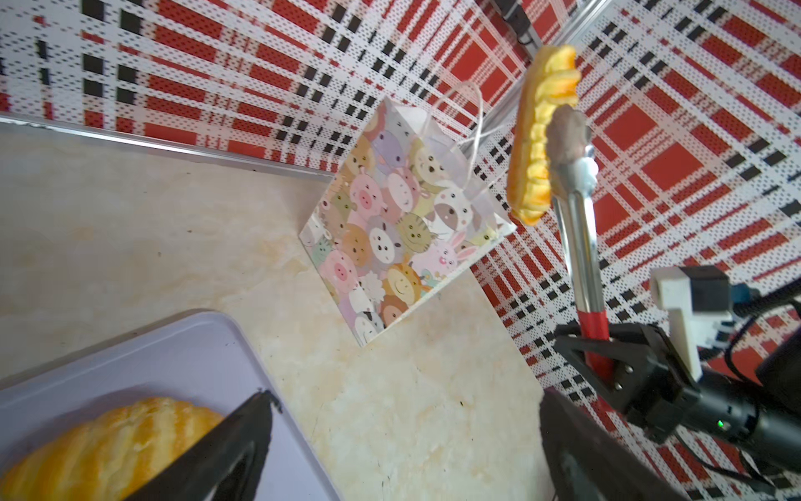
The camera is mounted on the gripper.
How is the bread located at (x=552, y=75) positioned relative to the camera? Give its x, y, z in metres, where the axes are x right, y down, z forward.
=> (0.120, -0.133, 0.233)
